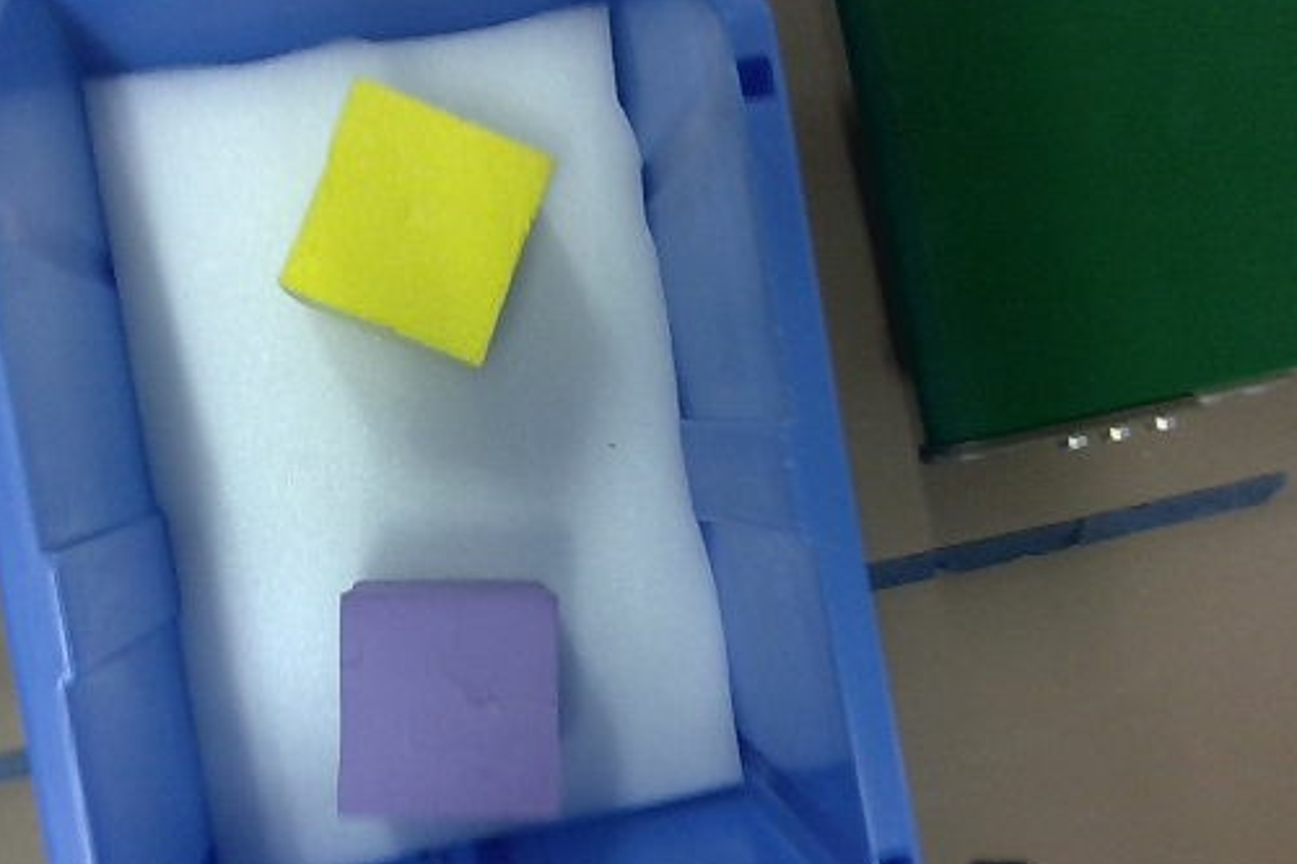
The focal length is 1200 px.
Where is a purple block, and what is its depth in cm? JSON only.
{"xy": [452, 699], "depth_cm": 33.2}
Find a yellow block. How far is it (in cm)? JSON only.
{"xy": [418, 221], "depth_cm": 33.4}
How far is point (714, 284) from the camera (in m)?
0.339
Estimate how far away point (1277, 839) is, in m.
0.424
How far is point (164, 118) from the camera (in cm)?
38.1
